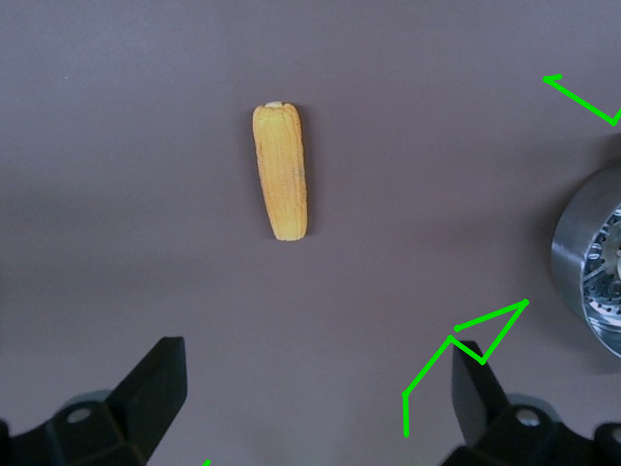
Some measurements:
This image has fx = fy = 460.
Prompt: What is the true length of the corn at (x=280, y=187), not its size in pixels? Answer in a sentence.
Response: Tip to tip, the corn at (x=280, y=187) measures about 15.6 cm.

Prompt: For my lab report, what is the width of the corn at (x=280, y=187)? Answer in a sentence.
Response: The span of the corn at (x=280, y=187) from edge to edge is 4.9 cm.

